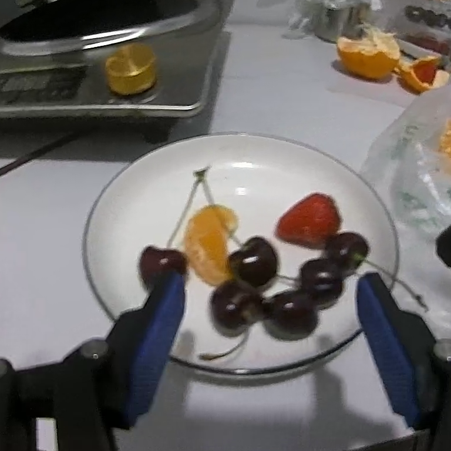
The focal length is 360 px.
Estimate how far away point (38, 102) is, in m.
0.24
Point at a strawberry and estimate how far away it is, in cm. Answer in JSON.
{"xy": [309, 219], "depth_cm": 21.4}
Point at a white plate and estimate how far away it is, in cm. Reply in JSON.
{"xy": [247, 163], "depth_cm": 27.2}
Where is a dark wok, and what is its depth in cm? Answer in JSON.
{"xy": [94, 18], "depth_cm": 32.4}
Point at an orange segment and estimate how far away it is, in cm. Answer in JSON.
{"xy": [212, 242], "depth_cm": 20.1}
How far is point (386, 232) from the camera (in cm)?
21.2
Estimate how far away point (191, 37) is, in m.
0.32
